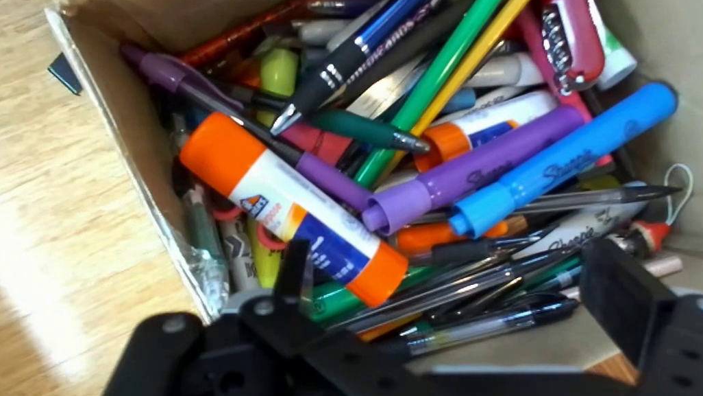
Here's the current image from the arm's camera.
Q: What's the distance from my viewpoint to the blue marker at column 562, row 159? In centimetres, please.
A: 22.4 centimetres
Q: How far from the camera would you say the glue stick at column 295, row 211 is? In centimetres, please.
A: 20.3 centimetres
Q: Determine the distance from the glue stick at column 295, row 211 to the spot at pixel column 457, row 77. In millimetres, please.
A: 96 millimetres
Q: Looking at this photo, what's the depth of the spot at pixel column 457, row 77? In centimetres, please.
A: 22.9 centimetres
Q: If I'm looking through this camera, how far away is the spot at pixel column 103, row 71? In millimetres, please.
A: 183 millimetres
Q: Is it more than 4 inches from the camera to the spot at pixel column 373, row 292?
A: yes
